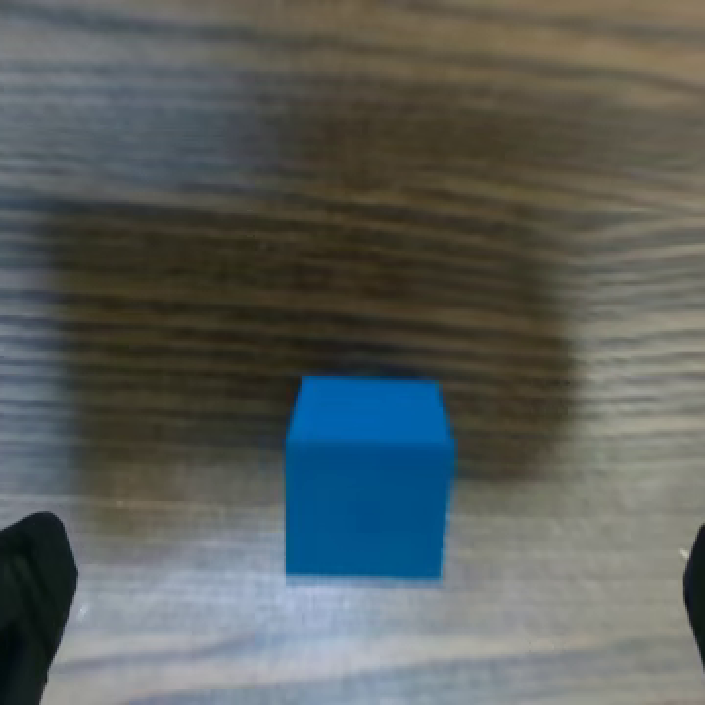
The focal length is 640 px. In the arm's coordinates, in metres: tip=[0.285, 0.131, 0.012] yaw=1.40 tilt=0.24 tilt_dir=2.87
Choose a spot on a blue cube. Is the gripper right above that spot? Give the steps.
Blue cube: at (369, 476)
Going straight down, the gripper lands at: (378, 547)
Gap right in the image ~ -0.002 m
Gap up in the image ~ 0.013 m
Image right, in the arm's axes = (cos(yaw), sin(yaw)) = (cos(1.40), sin(1.40)) = (0.170, 0.985)
Image up, in the arm's axes = (-sin(yaw), cos(yaw)) = (-0.985, 0.170)
Move = gap right * image right + gap up * image up = -0.002 * (0.170, 0.985) + 0.013 * (-0.985, 0.170) = (-0.013, 0.000) m
Target = tip + move = (0.285, 0.131) + (-0.013, 0.000) = (0.272, 0.131) m
Length of the move = sqrt((-0.013)**2 + 0.000**2) = 0.013 m
Lined up (within 0.02 m)? 0.013 < 0.02, so yes
